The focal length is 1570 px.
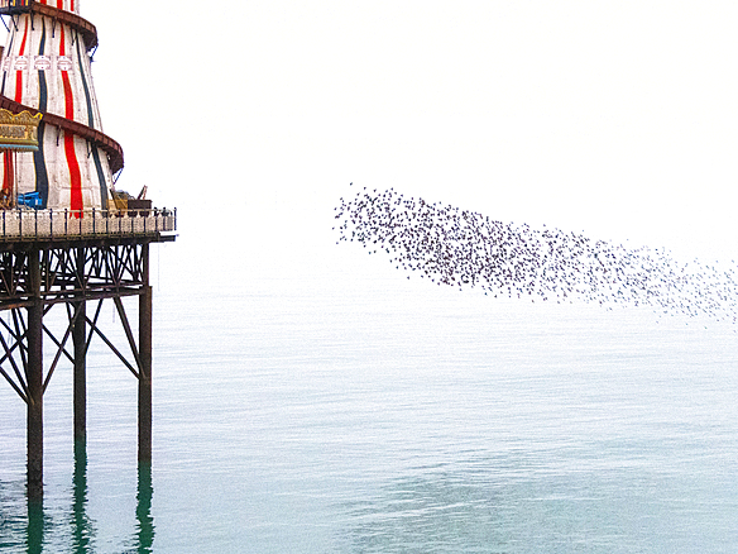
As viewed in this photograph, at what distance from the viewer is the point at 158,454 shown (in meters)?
50.5

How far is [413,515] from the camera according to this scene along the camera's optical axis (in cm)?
4127

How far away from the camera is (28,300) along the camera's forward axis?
41.4 m

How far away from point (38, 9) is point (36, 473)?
14.8 m

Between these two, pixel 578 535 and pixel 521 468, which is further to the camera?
pixel 521 468

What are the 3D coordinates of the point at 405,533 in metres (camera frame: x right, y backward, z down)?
(0.90, -39.15, 6.39)

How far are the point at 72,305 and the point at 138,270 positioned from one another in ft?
12.5

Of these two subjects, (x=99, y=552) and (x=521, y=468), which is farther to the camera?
(x=521, y=468)

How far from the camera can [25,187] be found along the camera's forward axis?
46242 millimetres

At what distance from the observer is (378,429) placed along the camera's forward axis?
5671 centimetres

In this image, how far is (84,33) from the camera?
49557 mm

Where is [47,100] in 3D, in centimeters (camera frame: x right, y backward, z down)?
(-966, -4753, -529)

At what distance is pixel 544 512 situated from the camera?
41.7 metres

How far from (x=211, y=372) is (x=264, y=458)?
995 inches

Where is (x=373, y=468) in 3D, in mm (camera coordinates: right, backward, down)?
(136, -48202, 5881)

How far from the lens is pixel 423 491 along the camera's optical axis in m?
44.6

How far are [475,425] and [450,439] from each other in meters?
3.52

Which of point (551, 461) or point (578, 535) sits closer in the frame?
point (578, 535)

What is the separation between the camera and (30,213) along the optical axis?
133 ft

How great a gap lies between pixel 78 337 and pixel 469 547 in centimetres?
1499

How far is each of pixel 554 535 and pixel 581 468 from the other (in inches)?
369
